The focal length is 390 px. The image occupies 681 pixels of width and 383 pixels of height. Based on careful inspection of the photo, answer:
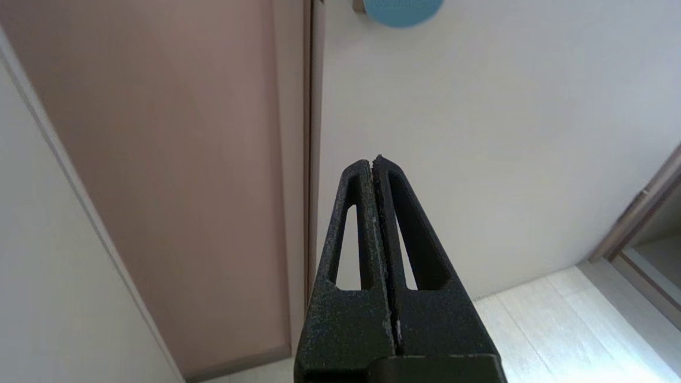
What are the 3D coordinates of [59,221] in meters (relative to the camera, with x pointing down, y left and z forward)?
(0.028, 0.263, 0.356)

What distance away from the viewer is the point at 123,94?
0.453 metres

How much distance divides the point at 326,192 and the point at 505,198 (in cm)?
41.4

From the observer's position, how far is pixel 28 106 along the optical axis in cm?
33.0

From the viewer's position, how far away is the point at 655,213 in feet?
3.536

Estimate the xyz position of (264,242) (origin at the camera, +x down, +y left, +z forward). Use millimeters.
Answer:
(89, 134, 682)

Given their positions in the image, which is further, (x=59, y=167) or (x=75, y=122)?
(x=75, y=122)

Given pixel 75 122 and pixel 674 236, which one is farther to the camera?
pixel 674 236

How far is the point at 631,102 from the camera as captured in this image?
2.420ft

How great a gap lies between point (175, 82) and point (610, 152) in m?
0.869

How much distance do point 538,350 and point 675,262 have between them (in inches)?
21.73

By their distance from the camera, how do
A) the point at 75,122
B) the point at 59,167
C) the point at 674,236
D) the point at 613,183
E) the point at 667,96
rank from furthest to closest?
1. the point at 674,236
2. the point at 613,183
3. the point at 667,96
4. the point at 75,122
5. the point at 59,167

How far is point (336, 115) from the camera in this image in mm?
519

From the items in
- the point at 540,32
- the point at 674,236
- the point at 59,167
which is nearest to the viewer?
the point at 59,167

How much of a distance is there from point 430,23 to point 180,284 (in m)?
0.583

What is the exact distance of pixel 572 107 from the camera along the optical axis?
684 millimetres

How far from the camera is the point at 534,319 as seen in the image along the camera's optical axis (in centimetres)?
109.5

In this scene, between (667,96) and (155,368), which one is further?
(667,96)

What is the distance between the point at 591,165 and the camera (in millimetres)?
847

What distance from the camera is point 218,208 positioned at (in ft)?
1.988

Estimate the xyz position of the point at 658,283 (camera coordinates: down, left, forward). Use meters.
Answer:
(0.267, -0.927, 1.132)

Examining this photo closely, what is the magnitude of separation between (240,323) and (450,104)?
0.609 metres

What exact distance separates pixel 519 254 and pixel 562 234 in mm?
131
